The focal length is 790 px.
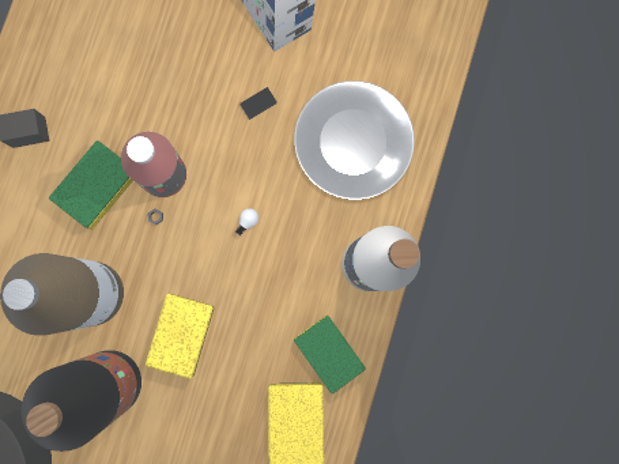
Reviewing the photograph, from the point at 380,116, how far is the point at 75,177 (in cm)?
42.8

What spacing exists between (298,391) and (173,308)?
0.20 metres

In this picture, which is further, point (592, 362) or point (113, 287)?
point (592, 362)

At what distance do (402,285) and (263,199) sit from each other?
0.28 meters

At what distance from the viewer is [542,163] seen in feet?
6.61

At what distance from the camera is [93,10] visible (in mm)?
1110

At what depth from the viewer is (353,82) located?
1.10 metres

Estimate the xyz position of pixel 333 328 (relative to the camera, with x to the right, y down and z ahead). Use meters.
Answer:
(0.033, 0.130, 1.066)

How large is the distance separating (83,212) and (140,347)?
19.8 centimetres

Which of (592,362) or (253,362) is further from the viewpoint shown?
(592,362)

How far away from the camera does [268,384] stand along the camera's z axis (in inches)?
42.62

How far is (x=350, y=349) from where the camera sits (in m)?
1.06

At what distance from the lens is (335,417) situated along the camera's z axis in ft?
3.56

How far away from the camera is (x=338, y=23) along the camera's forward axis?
3.694ft

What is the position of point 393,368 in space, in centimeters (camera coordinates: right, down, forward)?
(20.9, 33.6, 195.6)

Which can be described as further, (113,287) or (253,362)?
(253,362)

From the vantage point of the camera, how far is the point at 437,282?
197.7cm
